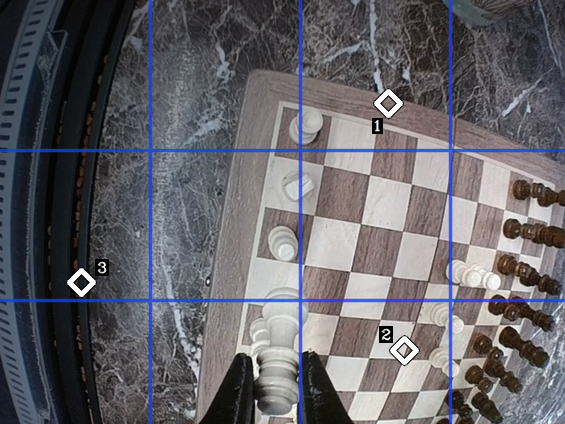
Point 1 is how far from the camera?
~17 centimetres
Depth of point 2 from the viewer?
~19 centimetres
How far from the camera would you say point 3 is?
~20 centimetres
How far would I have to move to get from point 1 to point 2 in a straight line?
~17 centimetres
